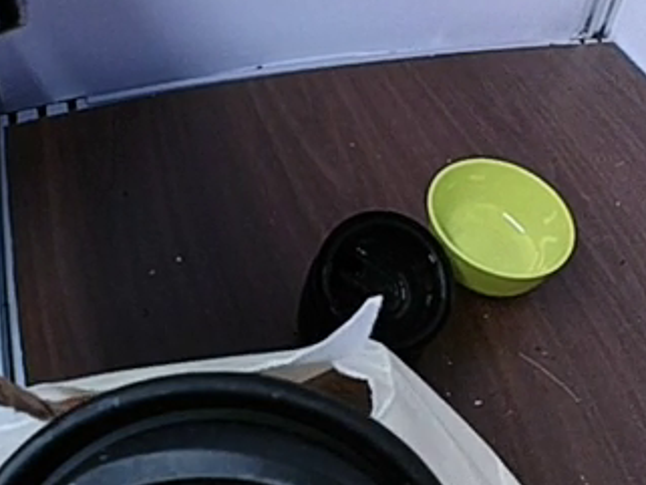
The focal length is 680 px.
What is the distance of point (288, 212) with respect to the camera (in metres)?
0.533

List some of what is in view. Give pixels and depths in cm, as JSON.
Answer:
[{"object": "counter", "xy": [216, 200], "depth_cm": 53.3}, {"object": "bowl", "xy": [502, 222], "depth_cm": 52.9}]

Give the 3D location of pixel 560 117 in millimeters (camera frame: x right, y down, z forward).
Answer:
(242, -126, 659)

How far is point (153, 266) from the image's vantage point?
1.590 ft

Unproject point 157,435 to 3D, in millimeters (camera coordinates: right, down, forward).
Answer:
(-22, 26, 89)

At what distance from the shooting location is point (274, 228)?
52.2 centimetres

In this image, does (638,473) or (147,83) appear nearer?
(638,473)

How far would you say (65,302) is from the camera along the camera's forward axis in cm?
45.6

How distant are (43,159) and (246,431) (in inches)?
20.27

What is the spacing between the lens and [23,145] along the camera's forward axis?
55.4 centimetres

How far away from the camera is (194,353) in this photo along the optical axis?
0.443 m

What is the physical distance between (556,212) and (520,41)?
38.5 cm

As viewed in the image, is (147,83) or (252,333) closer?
(252,333)

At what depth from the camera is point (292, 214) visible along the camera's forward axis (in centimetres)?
53.3

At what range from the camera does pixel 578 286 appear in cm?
52.0

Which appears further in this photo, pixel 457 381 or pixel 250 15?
pixel 250 15

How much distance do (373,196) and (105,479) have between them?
18.98 inches

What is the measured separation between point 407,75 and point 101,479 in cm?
63.1
